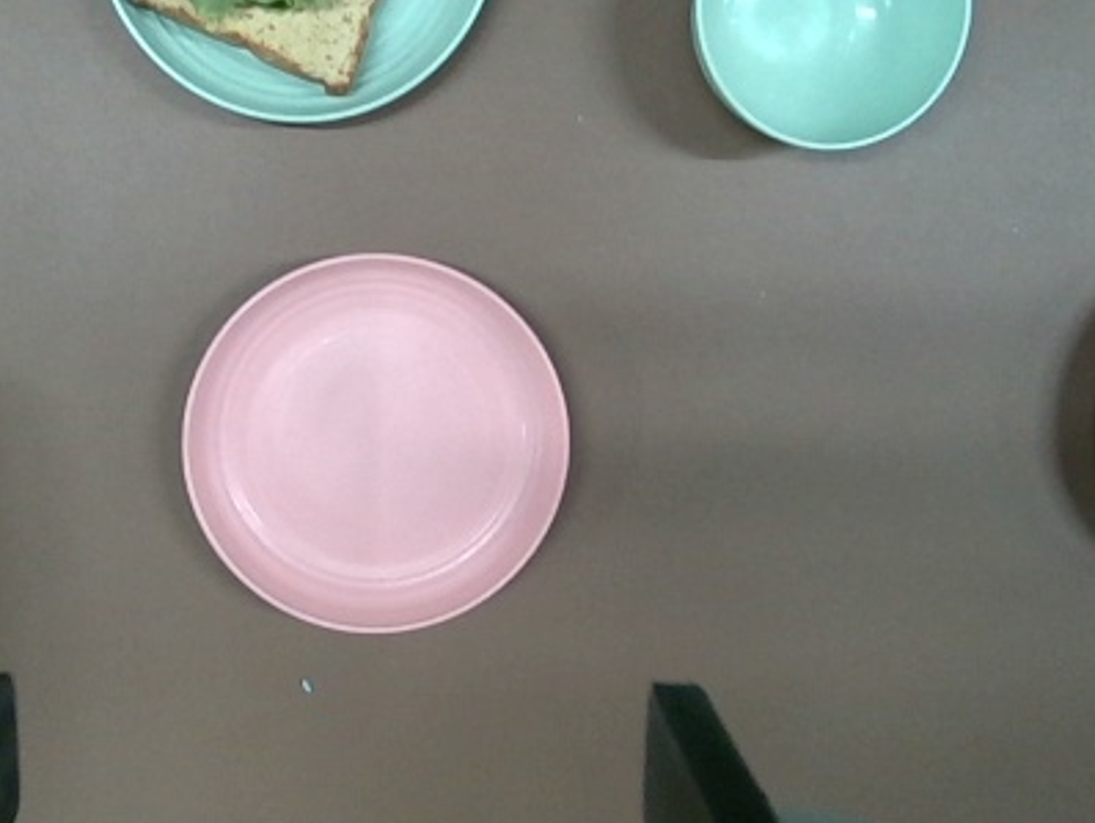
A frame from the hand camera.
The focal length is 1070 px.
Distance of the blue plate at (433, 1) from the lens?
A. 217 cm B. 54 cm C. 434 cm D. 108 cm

B. 54 cm

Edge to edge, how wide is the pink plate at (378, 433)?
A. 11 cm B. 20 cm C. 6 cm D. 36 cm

B. 20 cm

